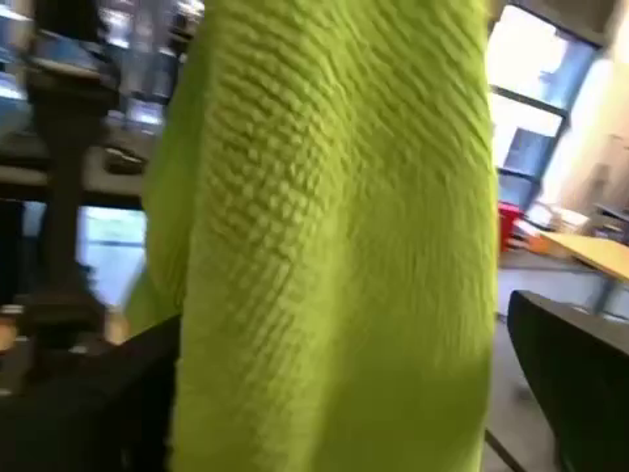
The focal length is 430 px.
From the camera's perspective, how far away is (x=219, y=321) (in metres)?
0.069

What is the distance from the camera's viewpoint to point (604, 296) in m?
2.210

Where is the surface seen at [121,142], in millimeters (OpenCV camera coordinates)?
(-525, -255, 1183)

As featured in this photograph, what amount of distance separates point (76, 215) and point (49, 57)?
0.171 m

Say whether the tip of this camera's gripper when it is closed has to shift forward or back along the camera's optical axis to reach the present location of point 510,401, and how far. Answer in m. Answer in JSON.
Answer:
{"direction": "forward", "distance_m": 2.140}

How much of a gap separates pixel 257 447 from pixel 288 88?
0.058m

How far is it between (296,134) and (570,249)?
271.2cm

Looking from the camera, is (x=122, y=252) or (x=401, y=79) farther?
(x=122, y=252)

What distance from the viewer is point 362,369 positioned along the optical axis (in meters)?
0.080

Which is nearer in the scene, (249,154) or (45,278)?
(249,154)

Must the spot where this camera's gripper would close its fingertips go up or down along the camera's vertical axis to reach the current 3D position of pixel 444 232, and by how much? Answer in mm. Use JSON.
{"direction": "up", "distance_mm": 19}

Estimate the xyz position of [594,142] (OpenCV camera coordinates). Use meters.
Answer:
(2.822, -0.946, 4.105)

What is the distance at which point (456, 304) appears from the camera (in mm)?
78

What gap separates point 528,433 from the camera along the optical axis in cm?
203.3

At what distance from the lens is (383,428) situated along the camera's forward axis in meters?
0.082

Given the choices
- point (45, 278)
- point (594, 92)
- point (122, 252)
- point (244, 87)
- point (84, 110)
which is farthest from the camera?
point (594, 92)

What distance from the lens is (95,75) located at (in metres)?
0.428

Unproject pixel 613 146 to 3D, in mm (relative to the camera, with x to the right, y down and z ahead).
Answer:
(2949, -885, 3993)

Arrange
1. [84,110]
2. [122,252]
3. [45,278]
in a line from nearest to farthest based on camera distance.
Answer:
[84,110] → [45,278] → [122,252]

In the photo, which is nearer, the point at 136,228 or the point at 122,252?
the point at 122,252

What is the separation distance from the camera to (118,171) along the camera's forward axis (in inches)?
41.40

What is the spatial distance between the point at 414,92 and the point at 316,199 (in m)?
0.026

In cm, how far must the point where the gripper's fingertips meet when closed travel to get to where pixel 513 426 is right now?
238.3

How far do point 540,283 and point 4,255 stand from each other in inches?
161.34

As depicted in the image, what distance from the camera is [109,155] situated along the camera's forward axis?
109.0 centimetres

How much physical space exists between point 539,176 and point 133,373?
5.164 meters

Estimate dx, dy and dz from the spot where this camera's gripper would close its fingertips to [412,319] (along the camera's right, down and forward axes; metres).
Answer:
(0.002, -0.003, -0.029)
